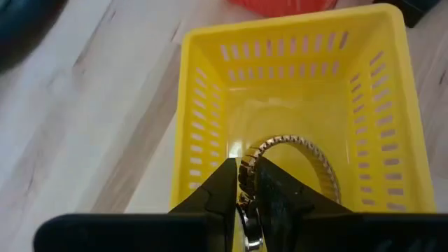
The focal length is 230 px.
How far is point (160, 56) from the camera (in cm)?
20.6
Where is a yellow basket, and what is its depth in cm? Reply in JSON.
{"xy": [203, 98], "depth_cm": 14.4}
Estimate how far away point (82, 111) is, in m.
0.213
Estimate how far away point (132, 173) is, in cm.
18.7
